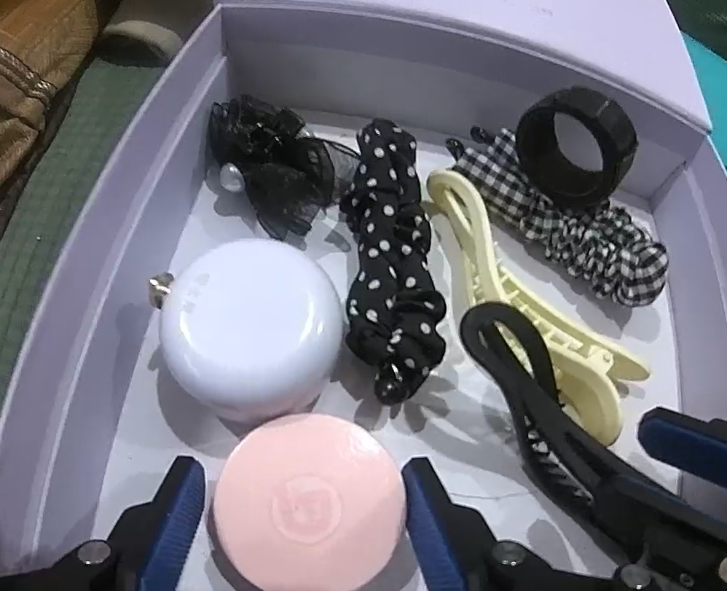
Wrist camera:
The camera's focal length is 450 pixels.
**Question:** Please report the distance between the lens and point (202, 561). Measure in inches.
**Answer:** Depth: 4.8 inches.

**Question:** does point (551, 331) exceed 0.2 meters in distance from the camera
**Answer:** No.

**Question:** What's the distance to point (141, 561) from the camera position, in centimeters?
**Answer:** The depth is 6.4 centimeters.

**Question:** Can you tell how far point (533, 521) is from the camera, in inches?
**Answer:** Approximately 5.2 inches.

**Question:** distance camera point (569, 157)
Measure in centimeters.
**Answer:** Roughly 17.6 centimeters from the viewpoint.

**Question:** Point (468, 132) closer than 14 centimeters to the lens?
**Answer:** No.

